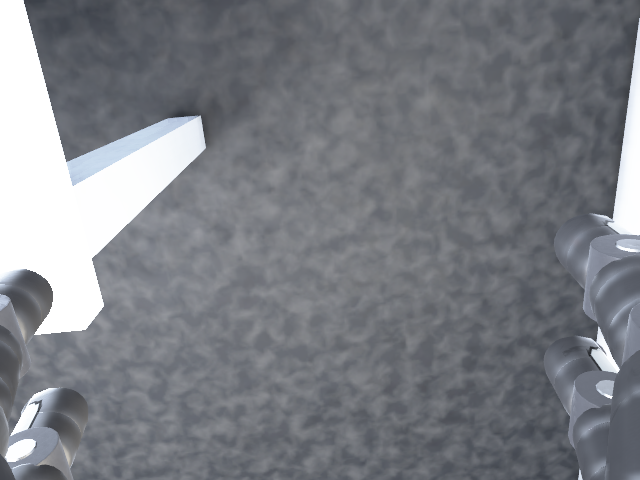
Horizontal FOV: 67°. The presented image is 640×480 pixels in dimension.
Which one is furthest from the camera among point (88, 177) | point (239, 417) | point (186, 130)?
point (239, 417)

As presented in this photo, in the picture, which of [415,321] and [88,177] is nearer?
[88,177]

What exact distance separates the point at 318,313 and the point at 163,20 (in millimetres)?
741

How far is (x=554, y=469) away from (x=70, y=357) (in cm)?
140.0

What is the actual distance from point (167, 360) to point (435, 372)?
0.705 meters

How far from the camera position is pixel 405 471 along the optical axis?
1411 millimetres

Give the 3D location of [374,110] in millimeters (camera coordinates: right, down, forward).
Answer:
(119, -283, 1057)

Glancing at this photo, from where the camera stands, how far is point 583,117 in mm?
1087

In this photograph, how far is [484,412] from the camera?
1.354 metres

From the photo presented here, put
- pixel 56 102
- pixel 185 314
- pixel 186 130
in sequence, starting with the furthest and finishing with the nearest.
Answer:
1. pixel 185 314
2. pixel 56 102
3. pixel 186 130

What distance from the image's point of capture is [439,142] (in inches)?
42.86

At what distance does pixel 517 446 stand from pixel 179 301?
1042 millimetres

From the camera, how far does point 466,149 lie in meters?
1.097

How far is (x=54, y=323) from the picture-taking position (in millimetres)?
376

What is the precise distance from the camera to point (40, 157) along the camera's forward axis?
1.108 feet

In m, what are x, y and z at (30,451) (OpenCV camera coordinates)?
(-0.067, 0.049, 0.112)

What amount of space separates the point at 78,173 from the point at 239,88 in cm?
59.5

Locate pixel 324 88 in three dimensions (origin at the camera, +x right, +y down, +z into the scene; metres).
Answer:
(0.010, -0.324, 1.036)

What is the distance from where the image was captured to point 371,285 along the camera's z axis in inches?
47.27

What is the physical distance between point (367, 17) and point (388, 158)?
29.6cm

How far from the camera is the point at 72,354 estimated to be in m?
1.221

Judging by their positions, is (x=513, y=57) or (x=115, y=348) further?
(x=115, y=348)
